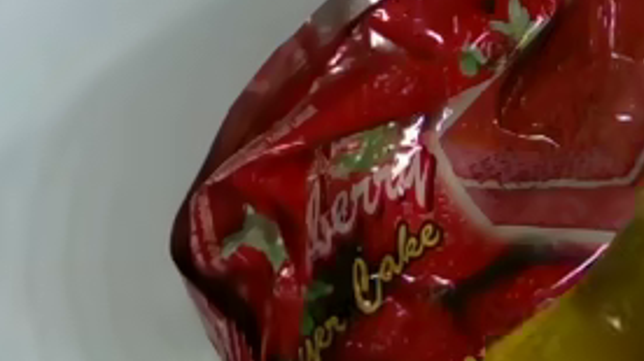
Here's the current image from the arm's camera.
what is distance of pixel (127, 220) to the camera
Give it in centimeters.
14.1 cm.
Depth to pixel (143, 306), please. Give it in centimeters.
14.0 cm.
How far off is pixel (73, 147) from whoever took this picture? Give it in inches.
5.5 in.
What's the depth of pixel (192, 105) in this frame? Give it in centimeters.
14.3 cm.
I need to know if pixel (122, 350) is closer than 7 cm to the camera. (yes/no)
No.
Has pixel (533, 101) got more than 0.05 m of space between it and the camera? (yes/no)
Yes.
